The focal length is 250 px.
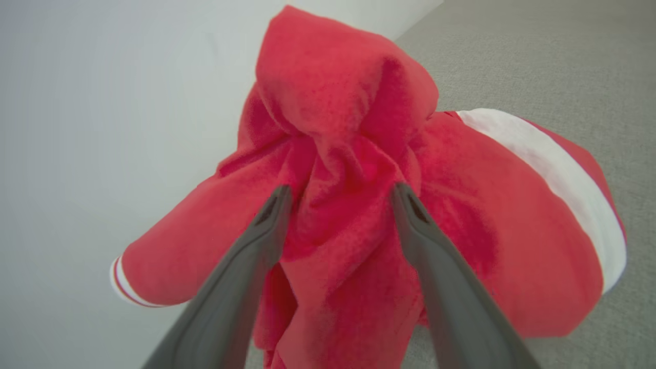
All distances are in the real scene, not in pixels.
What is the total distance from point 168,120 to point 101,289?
0.277 meters

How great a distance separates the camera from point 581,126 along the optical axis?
0.200 meters

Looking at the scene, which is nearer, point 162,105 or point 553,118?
point 553,118

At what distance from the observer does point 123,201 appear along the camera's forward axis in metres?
0.342

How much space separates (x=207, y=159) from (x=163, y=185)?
0.076m

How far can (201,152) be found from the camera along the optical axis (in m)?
0.401

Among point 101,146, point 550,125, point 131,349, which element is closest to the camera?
point 550,125

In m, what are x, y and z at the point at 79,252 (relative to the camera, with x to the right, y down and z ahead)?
(-0.332, 0.096, 0.324)

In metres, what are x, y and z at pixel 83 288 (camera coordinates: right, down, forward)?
(-0.349, 0.154, 0.345)

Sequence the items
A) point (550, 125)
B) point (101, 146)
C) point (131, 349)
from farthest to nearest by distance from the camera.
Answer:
1. point (131, 349)
2. point (101, 146)
3. point (550, 125)

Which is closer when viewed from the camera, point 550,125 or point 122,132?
point 550,125

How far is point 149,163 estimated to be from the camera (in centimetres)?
34.9

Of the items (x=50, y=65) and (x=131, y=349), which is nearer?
(x=50, y=65)

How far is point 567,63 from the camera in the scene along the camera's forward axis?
247 mm

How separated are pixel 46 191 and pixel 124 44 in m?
0.191

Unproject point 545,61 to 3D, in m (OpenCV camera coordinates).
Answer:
(0.233, -0.128, 0.260)

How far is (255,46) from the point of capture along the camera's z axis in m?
0.398

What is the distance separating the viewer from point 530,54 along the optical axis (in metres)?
0.275

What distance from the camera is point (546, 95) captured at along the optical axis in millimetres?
233

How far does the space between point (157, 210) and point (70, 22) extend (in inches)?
9.89

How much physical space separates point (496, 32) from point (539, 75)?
4.52 inches

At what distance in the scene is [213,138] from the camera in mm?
406

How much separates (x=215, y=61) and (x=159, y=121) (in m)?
0.115
